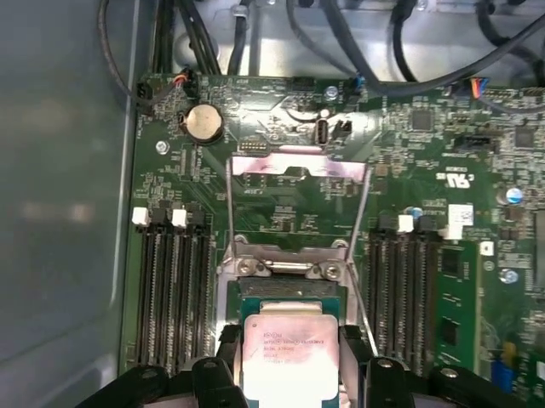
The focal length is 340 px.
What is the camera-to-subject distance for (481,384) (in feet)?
0.325

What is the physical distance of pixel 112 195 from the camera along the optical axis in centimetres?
17.6

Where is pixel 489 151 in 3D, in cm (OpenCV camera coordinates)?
(12.3, -3.2, 18.8)

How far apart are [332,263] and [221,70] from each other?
136mm

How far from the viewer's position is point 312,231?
18.7 centimetres

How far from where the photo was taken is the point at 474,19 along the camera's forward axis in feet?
0.684

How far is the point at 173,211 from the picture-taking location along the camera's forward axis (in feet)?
0.564

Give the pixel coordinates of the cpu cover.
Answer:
(299, 167)

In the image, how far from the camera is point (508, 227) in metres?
0.184

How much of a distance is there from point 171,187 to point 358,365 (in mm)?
131

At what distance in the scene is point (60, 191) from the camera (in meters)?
0.131

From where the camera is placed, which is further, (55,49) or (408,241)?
(408,241)

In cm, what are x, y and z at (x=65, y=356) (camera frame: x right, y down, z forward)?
(-8.6, 6.3, 14.1)

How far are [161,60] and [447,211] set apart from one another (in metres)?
0.192

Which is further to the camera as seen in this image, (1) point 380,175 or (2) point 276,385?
(1) point 380,175

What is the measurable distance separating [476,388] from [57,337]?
5.94 inches

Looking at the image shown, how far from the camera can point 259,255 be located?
0.596 feet

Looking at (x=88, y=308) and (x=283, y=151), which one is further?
(x=283, y=151)
